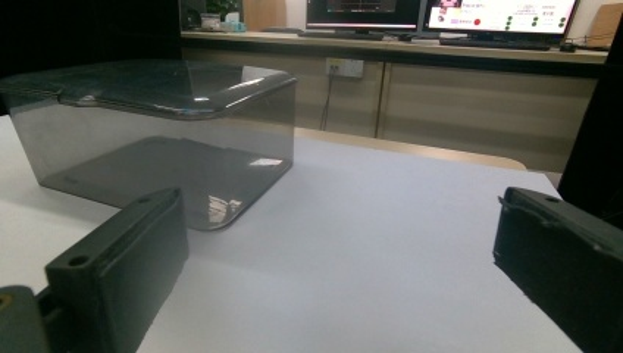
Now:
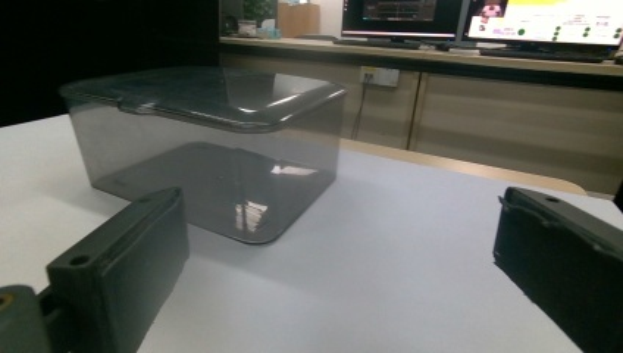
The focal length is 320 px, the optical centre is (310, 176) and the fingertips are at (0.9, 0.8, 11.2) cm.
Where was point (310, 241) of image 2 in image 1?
[266, 225]
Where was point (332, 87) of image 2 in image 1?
[284, 75]
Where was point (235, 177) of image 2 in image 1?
[193, 168]
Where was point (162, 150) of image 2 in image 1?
[109, 143]
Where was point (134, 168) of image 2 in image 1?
[83, 163]
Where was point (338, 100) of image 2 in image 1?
[290, 88]
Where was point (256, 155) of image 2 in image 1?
[203, 145]
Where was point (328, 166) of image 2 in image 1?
[284, 153]
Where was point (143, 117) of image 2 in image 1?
[85, 110]
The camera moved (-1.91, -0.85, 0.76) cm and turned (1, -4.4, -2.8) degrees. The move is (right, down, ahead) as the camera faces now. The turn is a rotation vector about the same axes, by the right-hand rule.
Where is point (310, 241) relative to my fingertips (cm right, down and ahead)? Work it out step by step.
Match in image 1: (266, 225)
Lens distortion: small
With the camera's turn undone = (266, 225) rotated by (-1, 4.4, 2.8) degrees = (288, 229)
Disparity in x = 288 − 310 = -22 px
Pixels from centre = 288 − 310 = -22 px
Depth = (focal length × move right − pixels from centre × move ahead) / disparity = (320 × (-1.91) − (-22) × 0.76) / (-22) = (-611.2 − (-16.72)) / (-22) = -594.48 / (-22) = 27.0 cm
Right of the camera = (x − centre x) × depth / focal length = (310 − 310) × 27.0 / 320 = 0.0 cm
Down from the camera = (y − centre y) × depth / focal length = (241 − 176) × 27.0 / 320 = 5.5 cm
From the fingertips = (right, down, depth) − fingertips = (0.0, 5.5, 27.0) − (0.9, 0.8, 11.2) = (-0.9, 4.7, 15.8) cm
Would the fingertips close on that exact spot? no
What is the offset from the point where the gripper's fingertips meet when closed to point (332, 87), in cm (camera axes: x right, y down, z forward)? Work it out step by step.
Match in image 1: (284, 75)
Lens distortion: small
With the camera's turn undone = (284, 75) rotated by (-1, 4.4, 2.8) degrees = (313, 81)
Disparity in x = 313 − 332 = -19 px
Pixels from centre = 313 − 310 = 3 px
Depth = (focal length × move right − pixels from centre × move ahead) / disparity = (320 × (-1.91) − 3 × 0.76) / (-19) = (-611.2 − 2.28) / (-19) = -613.48 / (-19) = 32.3 cm
Right of the camera = (x − centre x) × depth / focal length = (332 − 310) × 32.3 / 320 = 2.2 cm
Down from the camera = (y − centre y) × depth / focal length = (87 − 176) × 32.3 / 320 = -9.0 cm
From the fingertips = (right, down, depth) − fingertips = (2.2, -9.0, 32.3) − (0.9, 0.8, 11.2) = (1.3, -9.8, 21.1) cm
Would the fingertips close on that exact spot? no
